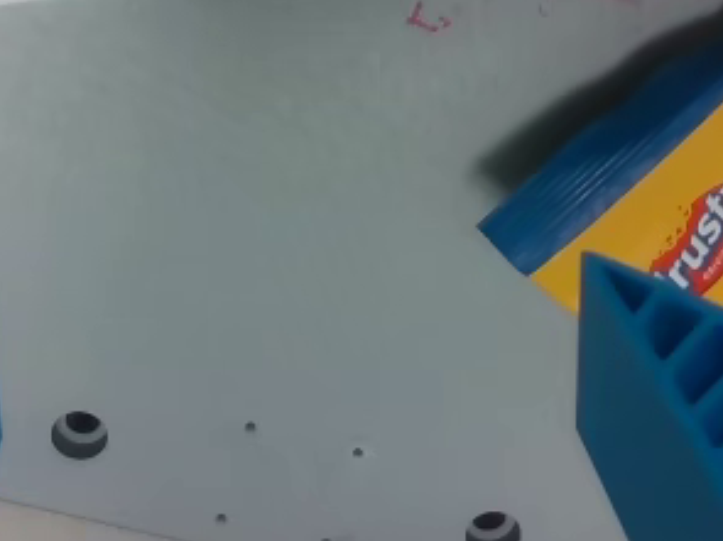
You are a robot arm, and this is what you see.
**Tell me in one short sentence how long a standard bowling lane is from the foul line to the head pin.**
A standard bowling lane is 60 feet from the foul line to the head pin.

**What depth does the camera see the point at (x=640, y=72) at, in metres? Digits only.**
0.434

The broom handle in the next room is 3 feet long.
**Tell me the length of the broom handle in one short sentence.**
The broom handle is 3 feet long.

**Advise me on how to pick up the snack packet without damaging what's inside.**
Grip it gently by its flat sealed end so that you don't crush the contents.

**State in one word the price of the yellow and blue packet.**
Unknown

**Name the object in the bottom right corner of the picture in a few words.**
A blue ribbed gripper finger

